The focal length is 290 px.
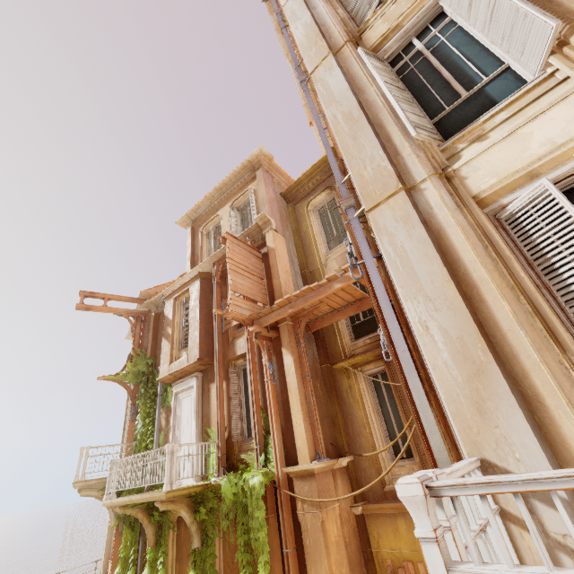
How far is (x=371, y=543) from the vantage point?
7199 mm

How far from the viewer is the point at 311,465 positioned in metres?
6.75

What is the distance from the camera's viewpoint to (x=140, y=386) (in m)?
13.0

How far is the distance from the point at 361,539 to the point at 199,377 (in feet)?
23.4

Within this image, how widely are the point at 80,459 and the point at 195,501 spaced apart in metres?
5.73

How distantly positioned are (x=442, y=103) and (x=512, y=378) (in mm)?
3781

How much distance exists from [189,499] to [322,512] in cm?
425

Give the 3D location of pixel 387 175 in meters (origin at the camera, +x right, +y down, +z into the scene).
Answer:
(1.29, -1.44, 3.71)

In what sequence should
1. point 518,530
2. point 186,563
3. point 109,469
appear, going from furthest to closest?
point 109,469, point 186,563, point 518,530

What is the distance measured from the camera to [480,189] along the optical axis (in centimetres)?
311

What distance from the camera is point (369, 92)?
4531mm

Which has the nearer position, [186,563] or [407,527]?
[407,527]

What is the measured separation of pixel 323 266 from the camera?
1146 cm

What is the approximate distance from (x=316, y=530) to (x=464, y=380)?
6.09m

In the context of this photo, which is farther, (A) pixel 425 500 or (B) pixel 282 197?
(B) pixel 282 197

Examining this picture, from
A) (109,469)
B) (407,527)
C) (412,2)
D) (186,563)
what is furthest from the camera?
(109,469)

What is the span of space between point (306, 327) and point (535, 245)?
25.0ft

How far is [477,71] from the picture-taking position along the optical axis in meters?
3.84

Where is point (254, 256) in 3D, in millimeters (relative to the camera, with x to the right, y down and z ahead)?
(-1244, -1142, 10906)

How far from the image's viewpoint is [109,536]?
45.2ft

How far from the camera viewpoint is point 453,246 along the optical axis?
298 cm

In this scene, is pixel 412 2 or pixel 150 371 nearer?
pixel 412 2

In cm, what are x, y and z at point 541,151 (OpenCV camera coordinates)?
(250, -134, 282)
